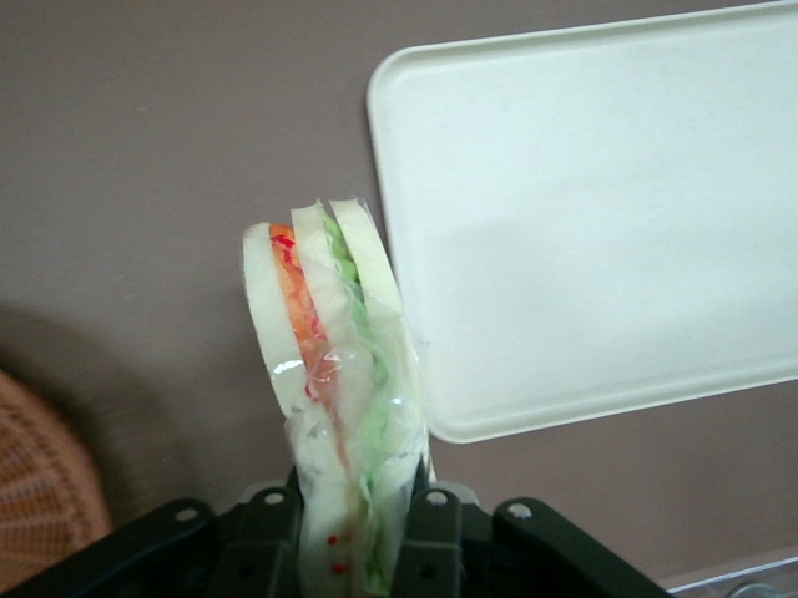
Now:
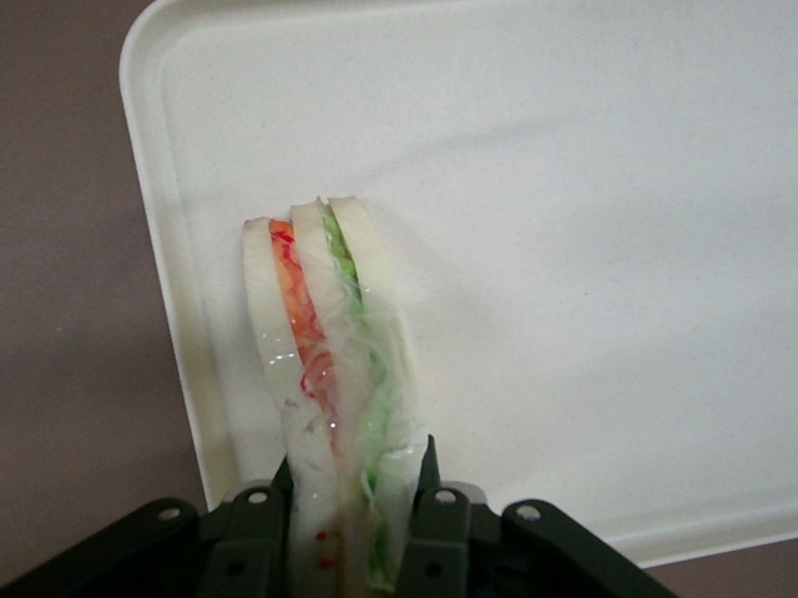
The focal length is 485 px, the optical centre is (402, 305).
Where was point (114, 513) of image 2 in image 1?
hidden
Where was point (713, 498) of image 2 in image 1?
[717, 363]
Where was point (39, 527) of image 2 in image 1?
hidden
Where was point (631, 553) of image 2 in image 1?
[664, 398]
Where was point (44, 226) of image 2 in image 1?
[311, 185]
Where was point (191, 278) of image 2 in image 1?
[398, 217]
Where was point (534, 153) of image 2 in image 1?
[602, 140]
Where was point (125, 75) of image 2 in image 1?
[368, 95]
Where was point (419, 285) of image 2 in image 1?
[533, 222]
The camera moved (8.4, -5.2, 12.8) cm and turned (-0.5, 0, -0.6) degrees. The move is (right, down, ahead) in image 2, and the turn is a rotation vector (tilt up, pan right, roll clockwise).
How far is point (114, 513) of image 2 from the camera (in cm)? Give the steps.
In image 1: hidden, so can't triangulate
Depth ≈ 20.9 cm
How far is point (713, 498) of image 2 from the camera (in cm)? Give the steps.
In image 1: (717, 363)
Lens distortion: small
Corrected for the turn = (717, 363) rotated by (0.5, 0, 0.6) degrees = (716, 362)
Shift in y = 362 - 498 = -136 px
Pixels from centre = 362 - 305 = 57 px
Depth = (focal length × move down - pixels from centre × move ahead) / shift = (485 × (-5.2) - 57 × 12.8) / (-136) = (-2522 - 729.6) / (-136) = -3251.6 / (-136) = 23.9 cm
